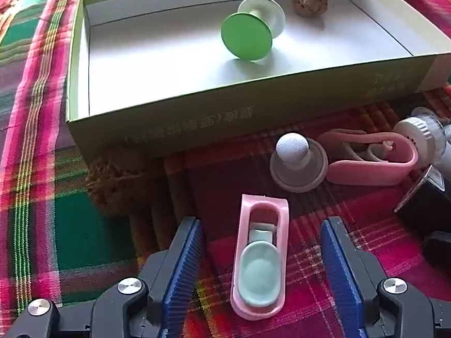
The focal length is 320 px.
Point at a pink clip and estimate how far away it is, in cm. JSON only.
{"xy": [348, 167], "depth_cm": 13.8}
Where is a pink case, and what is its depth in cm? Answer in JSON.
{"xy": [256, 208], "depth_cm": 11.5}
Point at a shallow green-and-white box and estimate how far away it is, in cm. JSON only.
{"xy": [156, 83], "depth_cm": 17.6}
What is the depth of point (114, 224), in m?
0.123
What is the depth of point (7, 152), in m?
0.136
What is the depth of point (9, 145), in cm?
13.9
